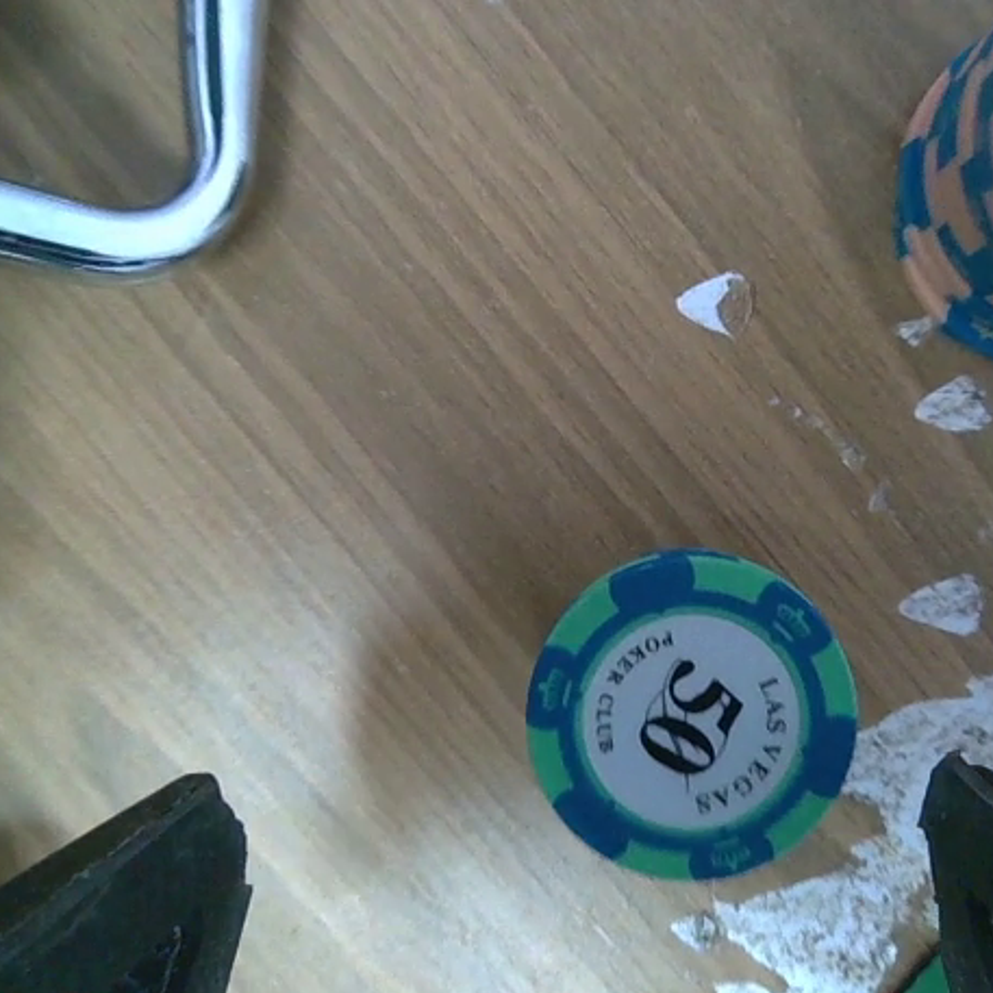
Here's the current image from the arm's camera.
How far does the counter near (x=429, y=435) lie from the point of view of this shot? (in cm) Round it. 12 centimeters.
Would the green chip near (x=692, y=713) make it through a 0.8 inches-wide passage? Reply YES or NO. NO.
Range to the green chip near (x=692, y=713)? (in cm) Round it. 10 centimeters.
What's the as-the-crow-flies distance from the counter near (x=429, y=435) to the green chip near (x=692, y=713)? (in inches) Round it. 2 inches.
